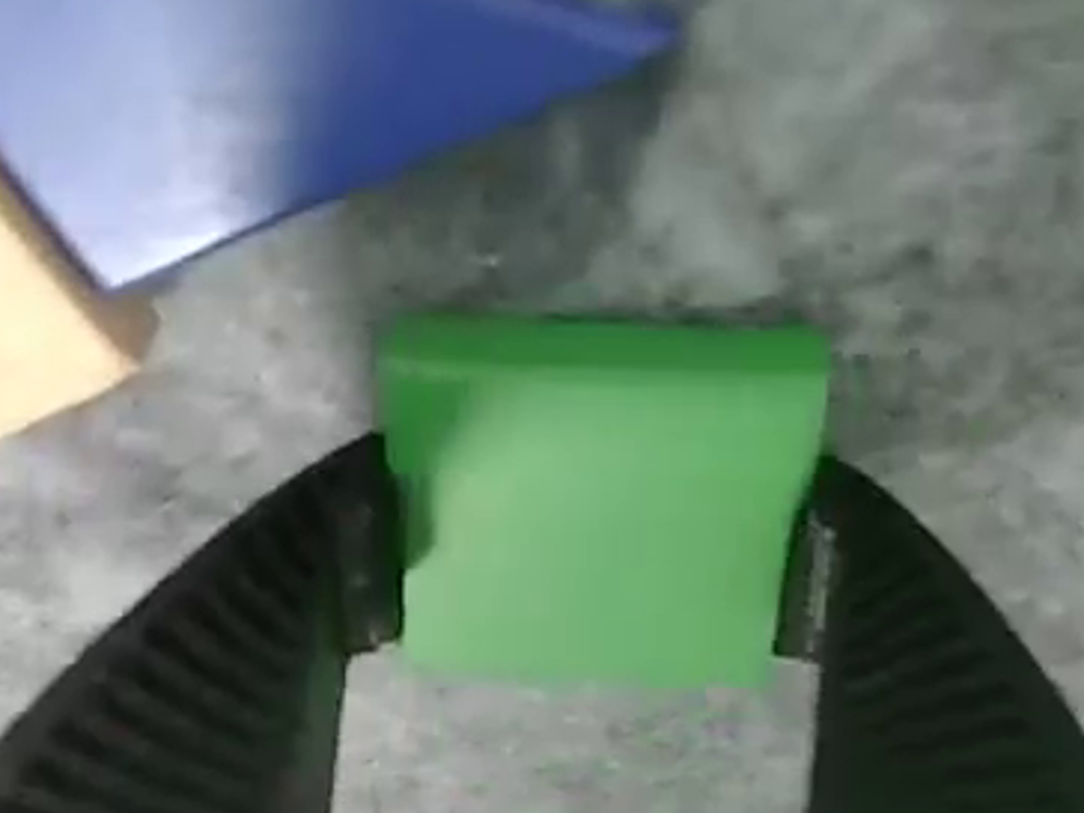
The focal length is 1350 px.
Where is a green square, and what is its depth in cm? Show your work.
Pixel: (597, 492)
Edges: (366, 491), (833, 511)
Apparent size = √((833 - 366)² + (511 - 491)²) = 467 px
True size ≈ 4.0 cm
Depth = focal length × true size / apparent size = 1350 × 4.0 / 467 = 11.6 cm
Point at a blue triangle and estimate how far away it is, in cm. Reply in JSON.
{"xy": [162, 72], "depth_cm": 10.1}
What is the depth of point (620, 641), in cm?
12.8
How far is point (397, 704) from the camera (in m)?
0.14
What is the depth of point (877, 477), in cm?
12.5
